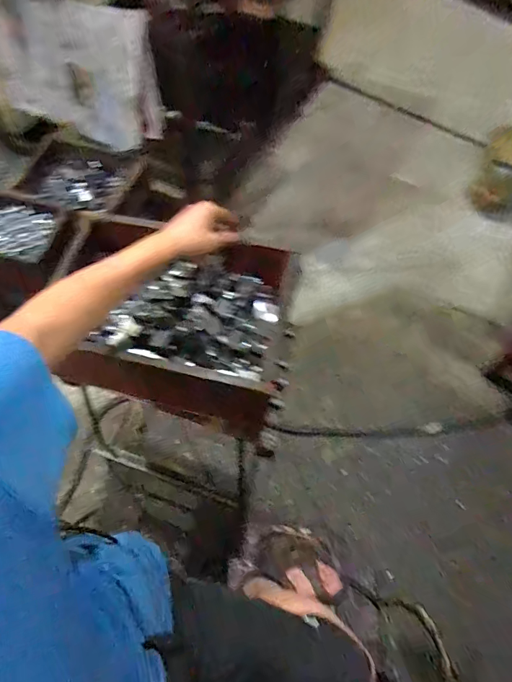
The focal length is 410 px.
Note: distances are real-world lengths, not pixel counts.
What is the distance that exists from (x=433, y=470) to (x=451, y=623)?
1.356ft

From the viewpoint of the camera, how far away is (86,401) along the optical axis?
122.9 centimetres

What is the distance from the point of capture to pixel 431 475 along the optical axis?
1.348 meters

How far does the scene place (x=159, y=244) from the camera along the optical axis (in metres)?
0.488

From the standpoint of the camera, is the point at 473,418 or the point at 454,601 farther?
the point at 473,418

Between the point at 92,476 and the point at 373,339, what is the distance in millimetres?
1093

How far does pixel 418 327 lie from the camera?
1599mm

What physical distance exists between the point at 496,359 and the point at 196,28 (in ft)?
4.531

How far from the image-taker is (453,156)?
214.9 centimetres

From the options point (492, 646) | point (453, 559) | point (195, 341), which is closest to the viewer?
point (195, 341)

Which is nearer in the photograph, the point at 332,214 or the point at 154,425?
the point at 154,425

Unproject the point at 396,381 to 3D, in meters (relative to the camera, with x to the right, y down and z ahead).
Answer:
(0.462, 0.152, 1.477)

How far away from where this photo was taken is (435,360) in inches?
60.31

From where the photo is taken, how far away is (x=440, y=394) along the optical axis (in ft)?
4.828

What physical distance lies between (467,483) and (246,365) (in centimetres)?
105.9

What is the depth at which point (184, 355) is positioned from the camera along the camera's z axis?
574 millimetres

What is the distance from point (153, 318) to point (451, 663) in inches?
45.16

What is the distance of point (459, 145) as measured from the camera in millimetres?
2136

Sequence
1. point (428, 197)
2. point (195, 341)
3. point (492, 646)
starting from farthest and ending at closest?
point (428, 197), point (492, 646), point (195, 341)

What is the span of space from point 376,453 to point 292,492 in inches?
11.88

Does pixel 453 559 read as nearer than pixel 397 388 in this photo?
Yes

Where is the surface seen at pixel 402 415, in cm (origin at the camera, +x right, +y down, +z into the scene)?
(46.4, 25.9, 142.5)

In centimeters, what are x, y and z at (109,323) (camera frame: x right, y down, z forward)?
(-22.6, -2.4, 59.4)
